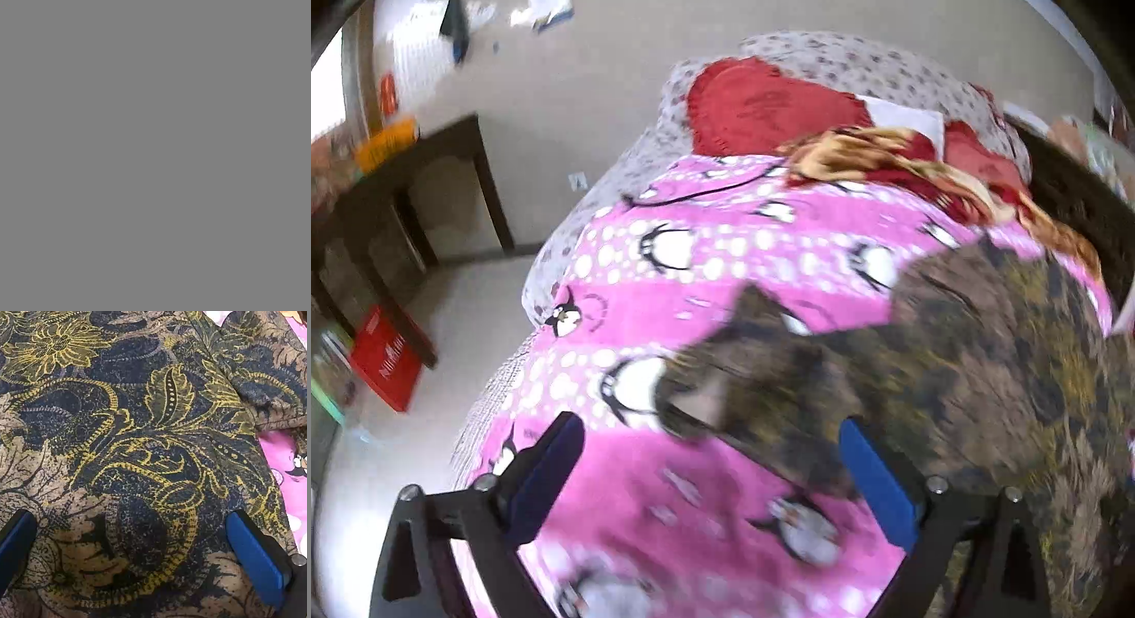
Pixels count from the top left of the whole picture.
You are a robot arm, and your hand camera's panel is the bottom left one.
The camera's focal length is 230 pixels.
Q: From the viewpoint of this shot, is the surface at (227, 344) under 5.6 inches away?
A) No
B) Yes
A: A
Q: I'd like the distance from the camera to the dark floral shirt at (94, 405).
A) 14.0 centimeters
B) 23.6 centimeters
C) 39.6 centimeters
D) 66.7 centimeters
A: A
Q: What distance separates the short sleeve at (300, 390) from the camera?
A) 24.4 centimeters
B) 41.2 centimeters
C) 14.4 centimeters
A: C
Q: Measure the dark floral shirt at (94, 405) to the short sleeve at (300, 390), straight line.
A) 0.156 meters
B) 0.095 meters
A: A
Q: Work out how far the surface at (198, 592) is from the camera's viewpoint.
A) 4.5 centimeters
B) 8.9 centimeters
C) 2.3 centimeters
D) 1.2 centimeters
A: B
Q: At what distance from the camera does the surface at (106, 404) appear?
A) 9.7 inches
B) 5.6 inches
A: B
